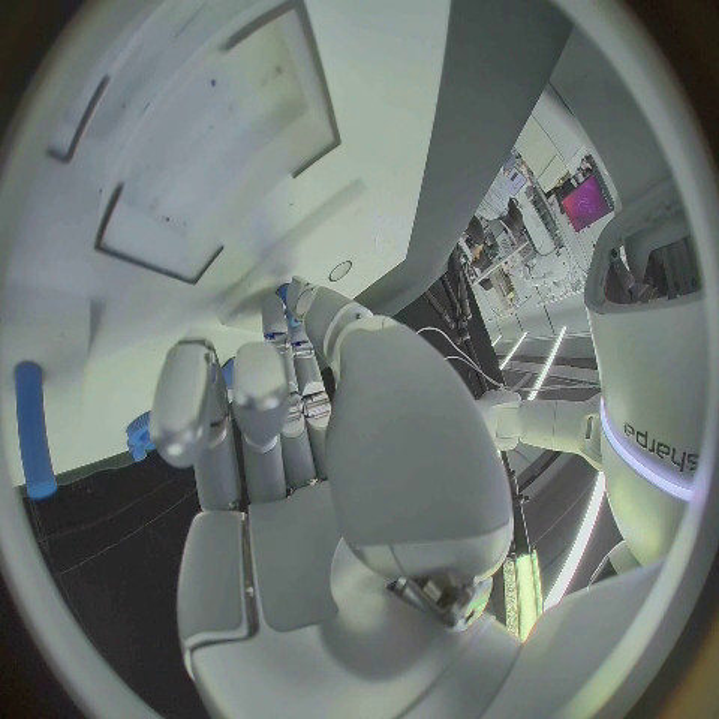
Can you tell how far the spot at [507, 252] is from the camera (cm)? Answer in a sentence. The z-distance from the camera to the spot at [507, 252] is 268.2 cm.
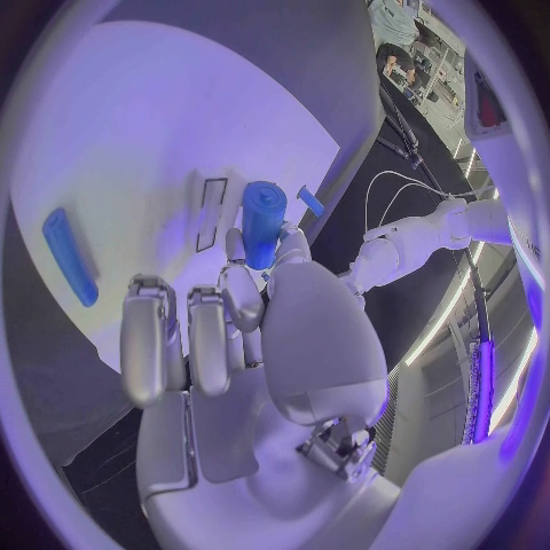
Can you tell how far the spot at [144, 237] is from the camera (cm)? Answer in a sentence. The z-distance from the camera to the spot at [144, 237] is 8.5 cm.
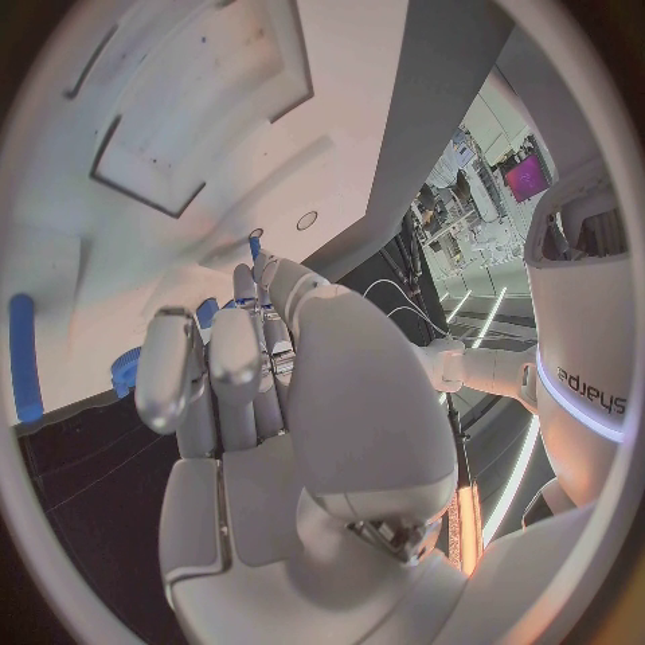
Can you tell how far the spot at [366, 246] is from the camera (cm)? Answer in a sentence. The z-distance from the camera to the spot at [366, 246] is 44.5 cm.
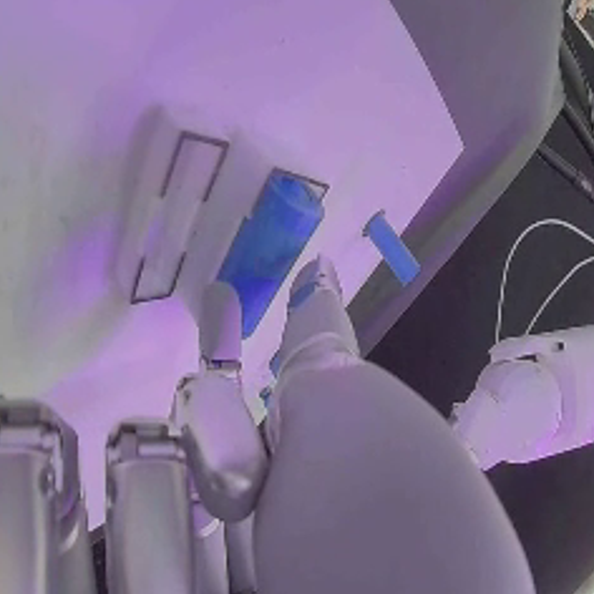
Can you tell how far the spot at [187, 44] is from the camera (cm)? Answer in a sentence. The z-distance from the camera to the spot at [187, 44] is 8.5 cm.
